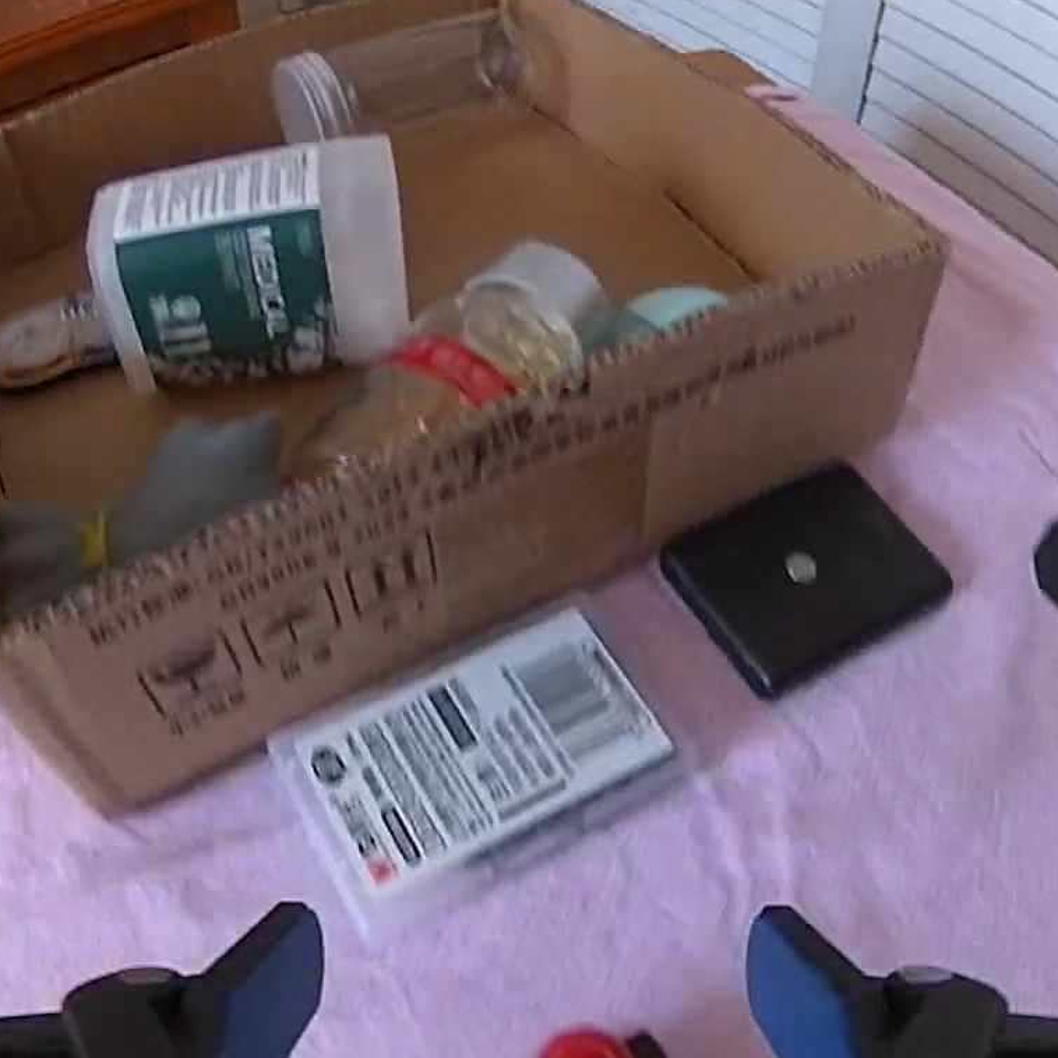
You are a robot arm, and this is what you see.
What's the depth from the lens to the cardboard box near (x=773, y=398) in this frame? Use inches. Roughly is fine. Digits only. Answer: 10
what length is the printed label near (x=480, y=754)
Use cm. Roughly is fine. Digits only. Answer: 8
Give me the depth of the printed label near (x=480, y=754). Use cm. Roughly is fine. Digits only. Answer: 24
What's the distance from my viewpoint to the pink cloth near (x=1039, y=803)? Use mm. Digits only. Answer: 238
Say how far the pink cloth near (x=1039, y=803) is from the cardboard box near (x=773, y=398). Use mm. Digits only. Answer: 121
